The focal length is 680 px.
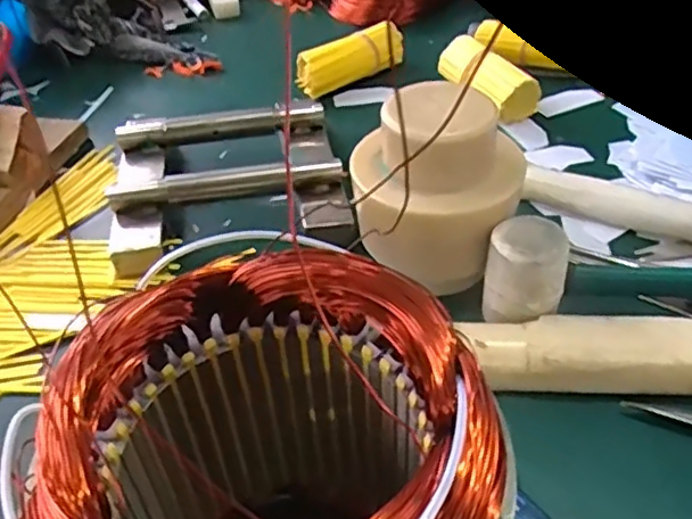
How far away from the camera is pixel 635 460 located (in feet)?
1.231

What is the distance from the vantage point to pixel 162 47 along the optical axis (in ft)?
2.542

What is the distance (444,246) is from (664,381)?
0.148 m

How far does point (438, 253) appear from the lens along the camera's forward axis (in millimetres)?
439

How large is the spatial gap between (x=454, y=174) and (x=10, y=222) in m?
0.368

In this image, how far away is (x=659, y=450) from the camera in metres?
0.377

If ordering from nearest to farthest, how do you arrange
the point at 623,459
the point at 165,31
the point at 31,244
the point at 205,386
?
1. the point at 205,386
2. the point at 623,459
3. the point at 31,244
4. the point at 165,31

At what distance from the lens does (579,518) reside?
355 millimetres

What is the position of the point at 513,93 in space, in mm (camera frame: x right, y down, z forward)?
(150, -148, 612)

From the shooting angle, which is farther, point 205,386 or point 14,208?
point 14,208

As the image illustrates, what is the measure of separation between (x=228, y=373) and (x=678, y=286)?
0.295m

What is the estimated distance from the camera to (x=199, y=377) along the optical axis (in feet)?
0.871

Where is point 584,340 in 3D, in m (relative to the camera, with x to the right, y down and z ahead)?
(0.141, 0.048, 0.404)

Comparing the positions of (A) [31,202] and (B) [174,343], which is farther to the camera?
(A) [31,202]

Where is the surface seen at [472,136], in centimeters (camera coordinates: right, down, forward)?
(7.7, -7.5, 41.3)

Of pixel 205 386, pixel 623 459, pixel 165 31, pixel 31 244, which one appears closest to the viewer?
pixel 205 386

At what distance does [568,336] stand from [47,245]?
0.396 m

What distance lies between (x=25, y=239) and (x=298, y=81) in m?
0.302

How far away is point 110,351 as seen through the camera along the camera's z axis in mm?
228

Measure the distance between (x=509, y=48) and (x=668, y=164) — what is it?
0.221 metres

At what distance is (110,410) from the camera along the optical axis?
23.5cm

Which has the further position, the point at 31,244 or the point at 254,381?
the point at 31,244

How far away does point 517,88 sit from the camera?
0.611 m
